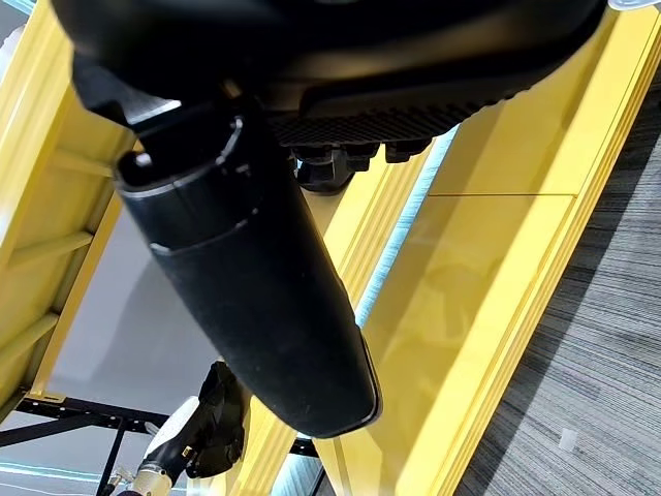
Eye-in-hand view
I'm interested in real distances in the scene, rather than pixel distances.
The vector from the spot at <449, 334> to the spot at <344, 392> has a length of 678 millimetres.
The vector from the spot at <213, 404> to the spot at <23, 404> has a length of 583 millimetres.
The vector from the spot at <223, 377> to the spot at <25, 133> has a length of 418 millimetres.
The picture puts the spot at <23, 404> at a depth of 720 millimetres.
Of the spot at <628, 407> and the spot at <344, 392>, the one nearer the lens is the spot at <344, 392>.
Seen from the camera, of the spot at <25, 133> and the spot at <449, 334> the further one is the spot at <449, 334>.
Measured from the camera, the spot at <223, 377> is 537 millimetres away.
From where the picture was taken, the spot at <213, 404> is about 499 millimetres away.
